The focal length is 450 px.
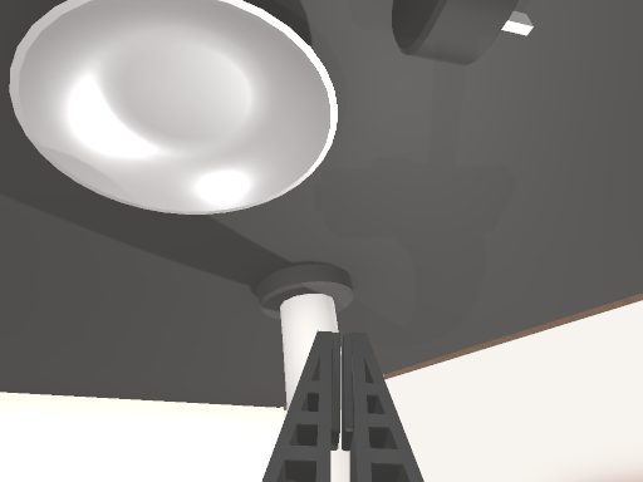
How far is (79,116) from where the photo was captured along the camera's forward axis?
21.3cm

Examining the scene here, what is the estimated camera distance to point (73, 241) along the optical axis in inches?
12.64

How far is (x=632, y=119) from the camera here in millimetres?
283

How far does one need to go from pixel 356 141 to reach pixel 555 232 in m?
0.241

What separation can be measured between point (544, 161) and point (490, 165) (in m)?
0.039

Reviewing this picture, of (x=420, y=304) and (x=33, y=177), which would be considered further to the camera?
(x=420, y=304)

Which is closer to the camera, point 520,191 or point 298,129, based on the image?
point 298,129

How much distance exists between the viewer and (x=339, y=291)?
41.0 centimetres

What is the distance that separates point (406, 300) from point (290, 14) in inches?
14.56

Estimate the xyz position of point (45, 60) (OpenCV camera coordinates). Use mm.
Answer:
(-108, -71, 178)

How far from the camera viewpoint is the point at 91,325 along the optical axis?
455 mm

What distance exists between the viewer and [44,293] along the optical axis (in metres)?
0.383

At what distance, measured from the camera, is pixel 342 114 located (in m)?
0.248

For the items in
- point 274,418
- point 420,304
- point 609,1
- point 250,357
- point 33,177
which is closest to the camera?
point 609,1

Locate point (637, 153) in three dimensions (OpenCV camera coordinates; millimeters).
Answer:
(220, -61, 316)

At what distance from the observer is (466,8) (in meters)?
0.157

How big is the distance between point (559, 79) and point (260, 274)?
26.8 centimetres

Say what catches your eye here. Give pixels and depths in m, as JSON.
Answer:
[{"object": "charger", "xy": [453, 28], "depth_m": 0.163}, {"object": "bowl", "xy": [173, 102], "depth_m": 0.221}]
